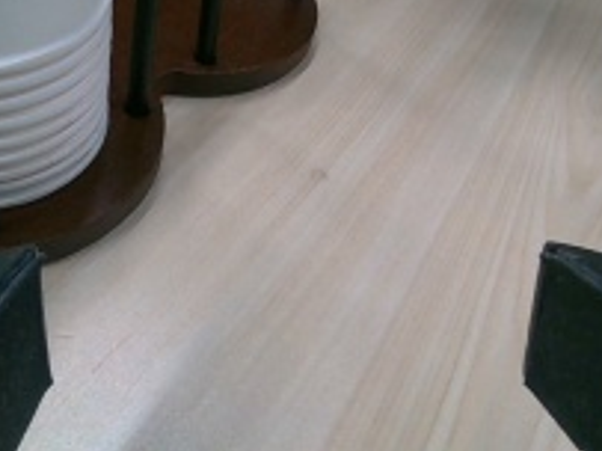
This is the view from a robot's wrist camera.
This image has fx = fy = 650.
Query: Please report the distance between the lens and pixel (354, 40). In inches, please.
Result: 10.9 inches
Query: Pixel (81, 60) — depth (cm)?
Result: 15.1 centimeters
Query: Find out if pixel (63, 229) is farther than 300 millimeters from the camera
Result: No
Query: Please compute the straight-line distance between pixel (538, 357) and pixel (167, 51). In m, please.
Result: 0.169 meters
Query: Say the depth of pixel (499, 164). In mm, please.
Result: 243 millimeters
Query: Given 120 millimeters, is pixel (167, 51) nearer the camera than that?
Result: No
